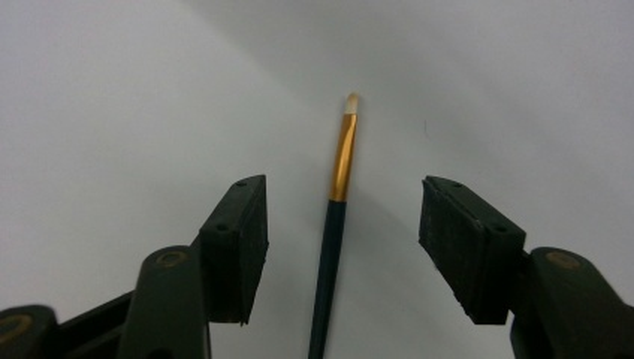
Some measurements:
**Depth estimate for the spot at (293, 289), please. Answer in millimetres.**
138 mm.

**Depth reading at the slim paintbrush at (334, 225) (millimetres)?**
133 mm.

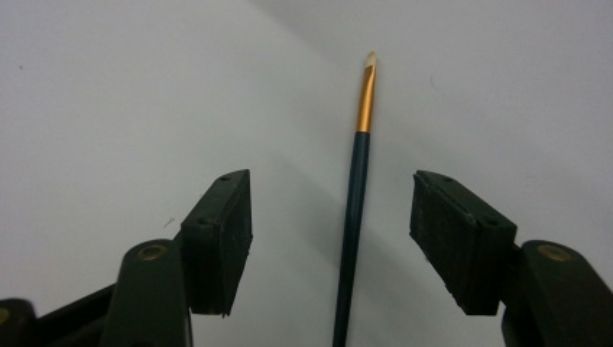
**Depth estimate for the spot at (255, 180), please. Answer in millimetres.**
151 mm.

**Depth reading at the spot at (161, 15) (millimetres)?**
169 mm.

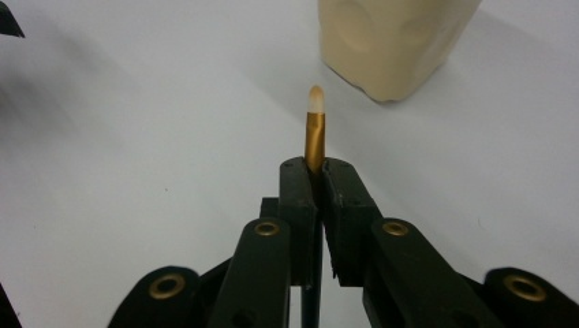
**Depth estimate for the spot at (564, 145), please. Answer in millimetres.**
197 mm.

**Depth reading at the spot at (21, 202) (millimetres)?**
228 mm.

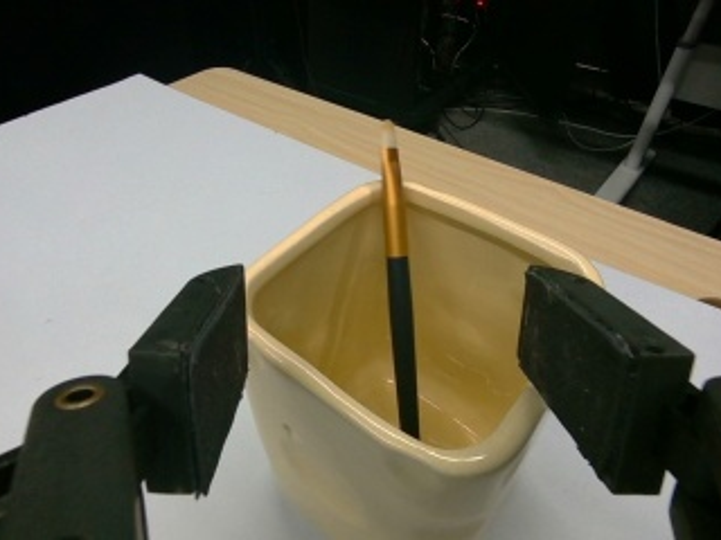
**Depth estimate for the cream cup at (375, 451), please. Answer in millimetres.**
103 mm.

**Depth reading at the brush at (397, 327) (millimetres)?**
156 mm.

